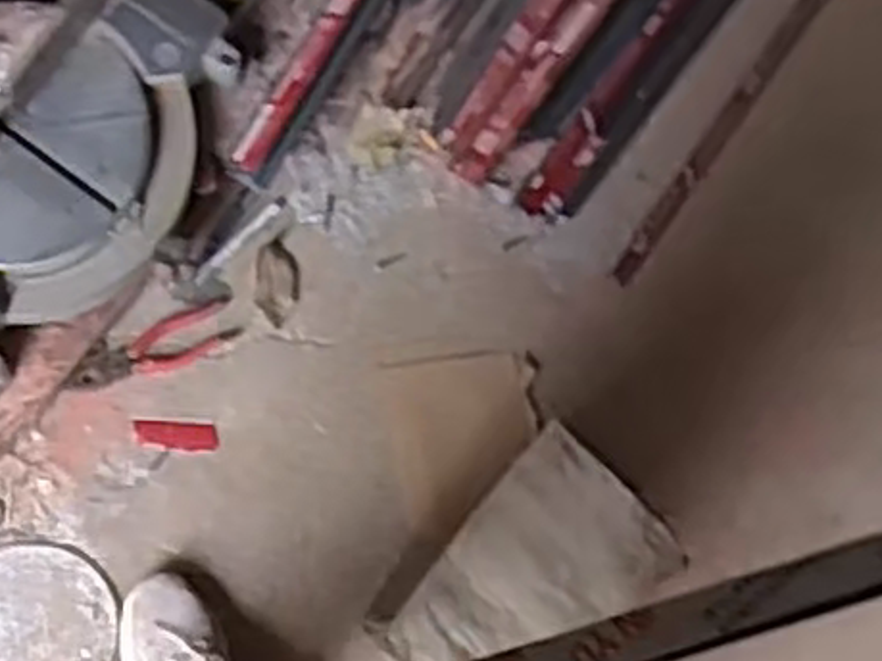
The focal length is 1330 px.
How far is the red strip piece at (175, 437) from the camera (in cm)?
144.6
